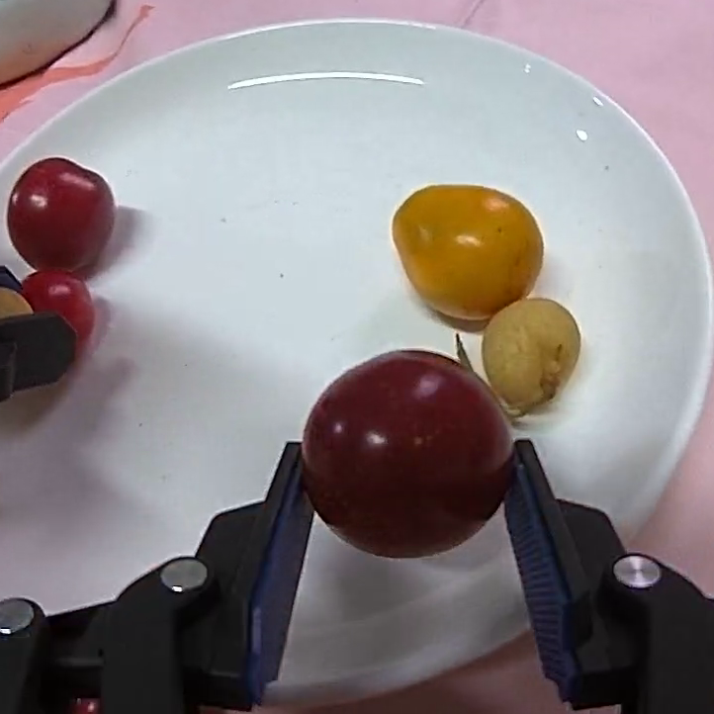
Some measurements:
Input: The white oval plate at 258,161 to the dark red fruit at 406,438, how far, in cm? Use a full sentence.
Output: The vector from the white oval plate at 258,161 to the dark red fruit at 406,438 has a length of 16.5cm.
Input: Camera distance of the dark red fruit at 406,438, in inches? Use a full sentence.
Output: The camera sees the dark red fruit at 406,438 at a depth of 3.8in.
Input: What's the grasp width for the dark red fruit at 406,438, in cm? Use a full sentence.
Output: The width across the dark red fruit at 406,438 works out to 3.6cm.
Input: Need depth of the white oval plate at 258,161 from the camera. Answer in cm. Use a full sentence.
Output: The estimated depth of the white oval plate at 258,161 from the camera is 22.9cm.
